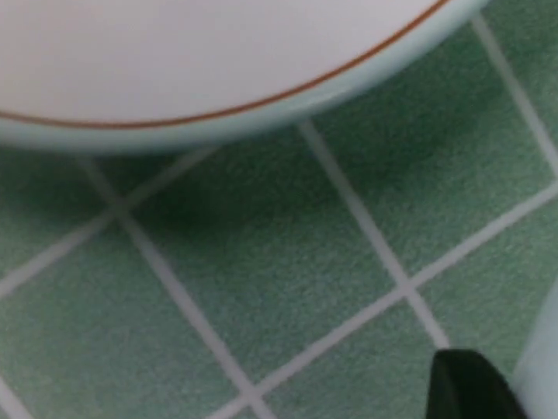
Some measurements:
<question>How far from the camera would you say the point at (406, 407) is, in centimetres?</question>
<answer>The camera is 14.7cm from the point at (406, 407).</answer>
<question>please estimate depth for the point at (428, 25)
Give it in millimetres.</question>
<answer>Roughly 114mm.</answer>
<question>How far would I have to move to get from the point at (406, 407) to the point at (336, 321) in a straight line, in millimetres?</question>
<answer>Around 25mm.</answer>
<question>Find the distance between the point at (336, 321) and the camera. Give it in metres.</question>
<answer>0.142m, roughly.</answer>
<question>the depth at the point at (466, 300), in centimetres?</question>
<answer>Depth: 14.5cm.</answer>
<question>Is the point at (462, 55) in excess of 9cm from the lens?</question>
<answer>Yes.</answer>
